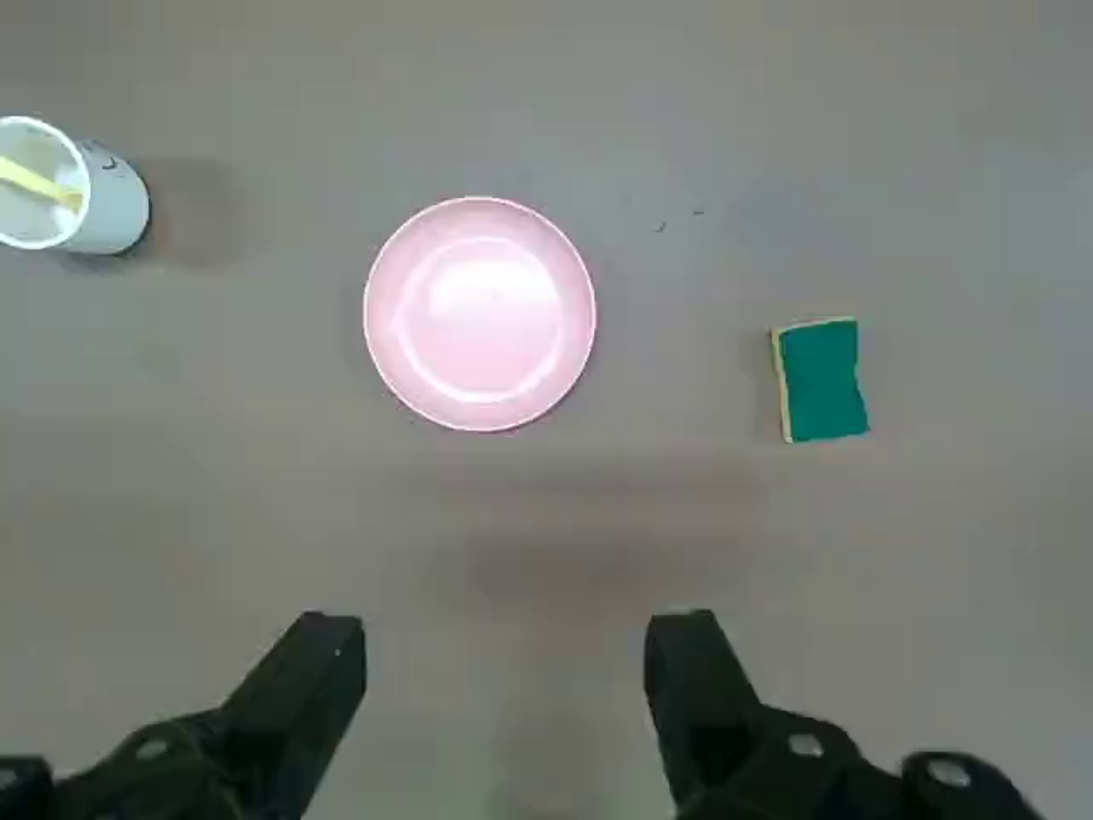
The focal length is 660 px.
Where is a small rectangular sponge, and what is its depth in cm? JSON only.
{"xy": [820, 381], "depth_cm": 56.8}
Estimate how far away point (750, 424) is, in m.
0.594
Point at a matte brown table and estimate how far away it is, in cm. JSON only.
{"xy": [957, 154], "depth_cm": 56.5}
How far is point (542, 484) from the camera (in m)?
0.603
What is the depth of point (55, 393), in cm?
59.9
